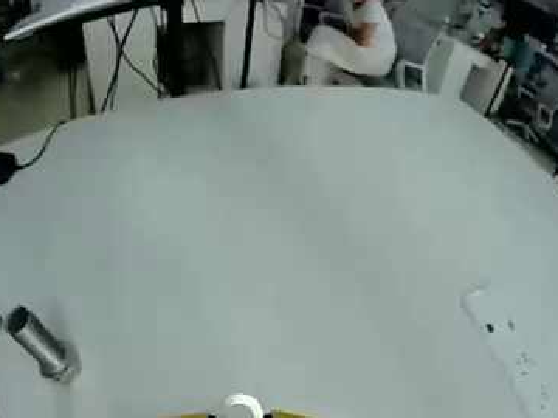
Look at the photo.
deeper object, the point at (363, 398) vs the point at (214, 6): point at (214, 6)
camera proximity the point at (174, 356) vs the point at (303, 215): point at (174, 356)
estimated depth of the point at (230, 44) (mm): 1801
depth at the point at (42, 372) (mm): 153
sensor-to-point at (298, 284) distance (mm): 254
